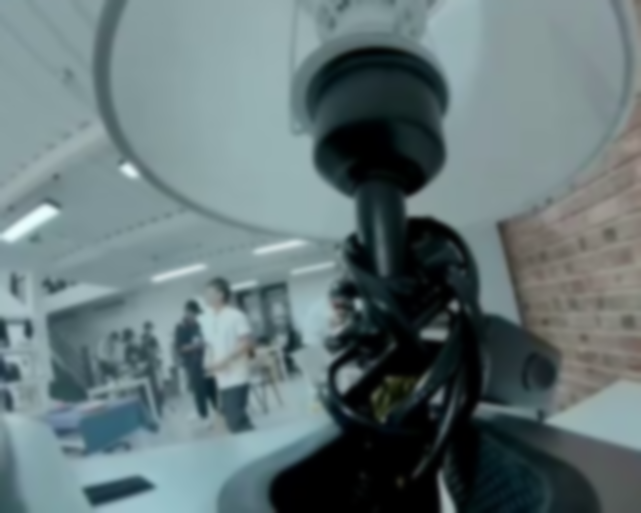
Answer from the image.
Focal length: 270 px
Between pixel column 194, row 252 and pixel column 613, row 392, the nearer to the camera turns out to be pixel column 613, row 392.
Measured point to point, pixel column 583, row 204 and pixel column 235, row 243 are 5023 mm apart.
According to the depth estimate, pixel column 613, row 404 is 312 mm from the camera.
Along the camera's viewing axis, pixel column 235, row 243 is 4992 mm out.
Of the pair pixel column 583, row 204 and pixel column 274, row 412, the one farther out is pixel column 274, row 412.
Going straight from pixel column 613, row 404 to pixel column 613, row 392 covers 61 mm.
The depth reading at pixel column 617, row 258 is 390 mm.
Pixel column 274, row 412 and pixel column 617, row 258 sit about 4011 mm from each other.
